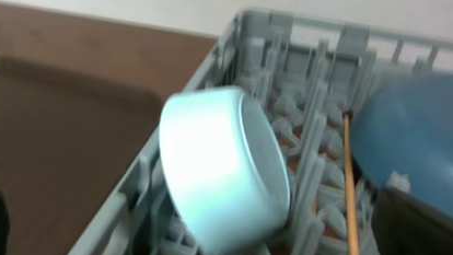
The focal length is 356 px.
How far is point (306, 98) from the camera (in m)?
0.450
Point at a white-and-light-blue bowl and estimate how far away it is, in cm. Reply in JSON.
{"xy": [223, 169], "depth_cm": 20.7}
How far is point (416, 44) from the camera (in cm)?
42.4
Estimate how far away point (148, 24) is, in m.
0.658
